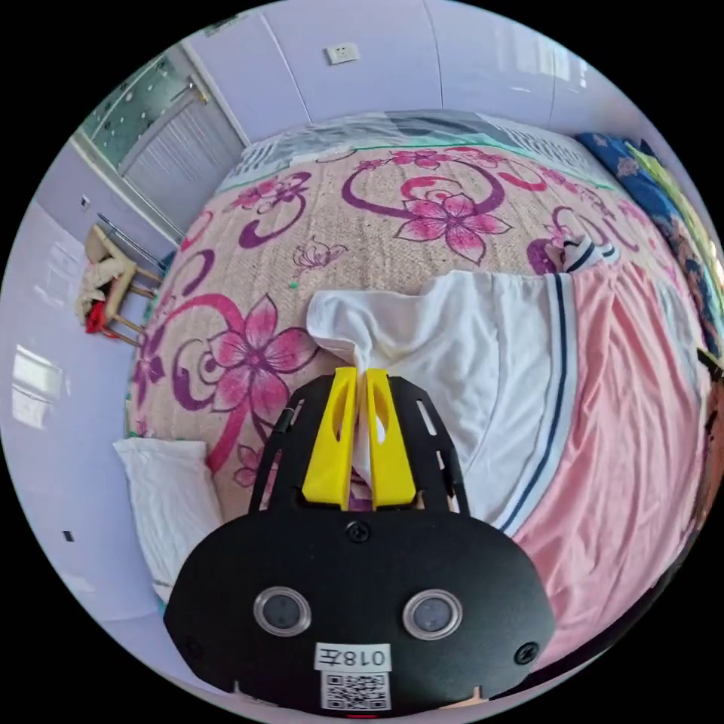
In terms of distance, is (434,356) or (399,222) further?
(399,222)

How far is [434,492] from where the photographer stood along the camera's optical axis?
61 mm

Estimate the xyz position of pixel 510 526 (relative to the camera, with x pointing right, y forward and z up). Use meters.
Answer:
(0.128, 0.127, -0.138)

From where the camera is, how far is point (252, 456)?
19.4 cm

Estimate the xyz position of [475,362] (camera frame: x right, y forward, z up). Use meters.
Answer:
(0.098, 0.174, 0.006)

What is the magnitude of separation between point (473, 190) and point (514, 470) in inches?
14.92

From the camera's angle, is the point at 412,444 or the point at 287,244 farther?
the point at 287,244

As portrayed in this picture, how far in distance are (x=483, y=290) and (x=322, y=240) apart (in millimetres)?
208

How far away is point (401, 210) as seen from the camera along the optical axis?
241 millimetres

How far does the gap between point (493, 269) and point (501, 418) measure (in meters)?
0.160

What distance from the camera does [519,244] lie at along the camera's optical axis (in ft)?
0.646

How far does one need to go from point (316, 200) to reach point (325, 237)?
0.375 feet

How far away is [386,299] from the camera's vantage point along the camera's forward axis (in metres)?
0.203

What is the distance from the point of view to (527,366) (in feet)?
0.544

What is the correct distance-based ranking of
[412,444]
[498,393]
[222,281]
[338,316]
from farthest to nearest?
[222,281]
[338,316]
[498,393]
[412,444]

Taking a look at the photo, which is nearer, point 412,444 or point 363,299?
point 412,444

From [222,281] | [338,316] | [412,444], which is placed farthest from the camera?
[222,281]

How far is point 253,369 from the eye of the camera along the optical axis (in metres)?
0.218

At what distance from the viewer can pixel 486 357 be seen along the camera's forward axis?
6.81 inches

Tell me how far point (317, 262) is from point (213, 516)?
1.086 feet

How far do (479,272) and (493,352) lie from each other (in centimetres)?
9.1

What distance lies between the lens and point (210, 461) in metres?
0.199

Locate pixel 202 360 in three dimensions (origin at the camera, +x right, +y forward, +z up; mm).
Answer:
(-217, 235, 11)
